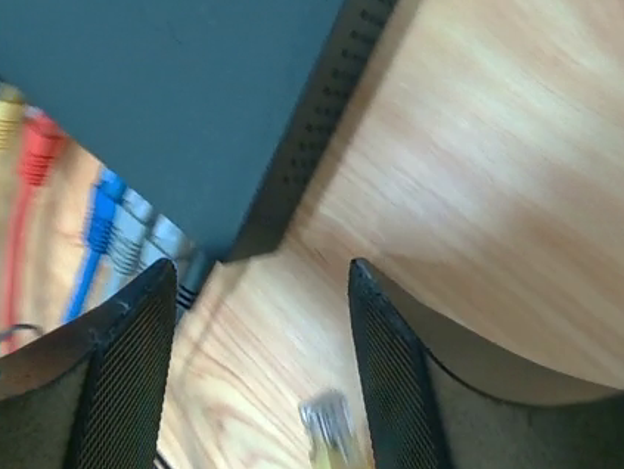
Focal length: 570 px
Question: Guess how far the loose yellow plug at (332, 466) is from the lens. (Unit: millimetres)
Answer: 163 mm

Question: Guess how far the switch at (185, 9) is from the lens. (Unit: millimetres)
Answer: 141 mm

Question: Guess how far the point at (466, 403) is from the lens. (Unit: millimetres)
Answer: 69 mm

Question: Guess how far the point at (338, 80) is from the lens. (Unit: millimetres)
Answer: 138 mm

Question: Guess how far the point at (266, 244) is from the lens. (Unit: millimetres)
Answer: 158 mm

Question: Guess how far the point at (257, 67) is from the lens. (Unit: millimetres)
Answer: 133 mm

